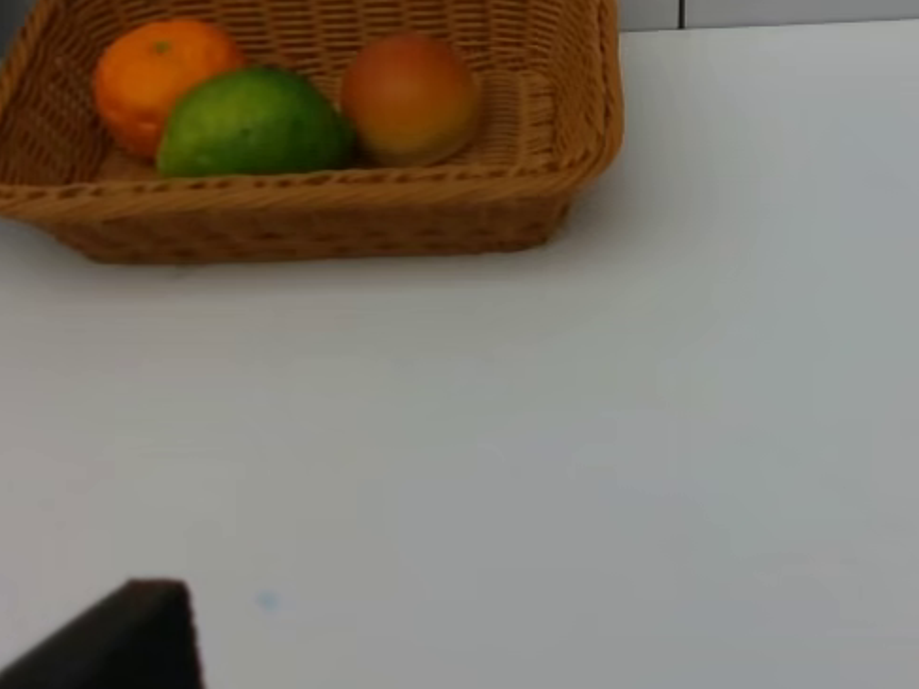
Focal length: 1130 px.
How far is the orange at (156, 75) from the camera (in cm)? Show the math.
Physical span ≈ 6.8 cm
Edges: (107, 125), (208, 24)
Span in pixels = √((208 - 107)² + (125 - 24)²) = 143 px
Depth = focal length × physical span / span in pixels = 1130 × 6.8 / 143 = 53.7 cm
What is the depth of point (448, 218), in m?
0.49
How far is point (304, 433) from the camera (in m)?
0.46
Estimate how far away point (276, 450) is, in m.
0.45
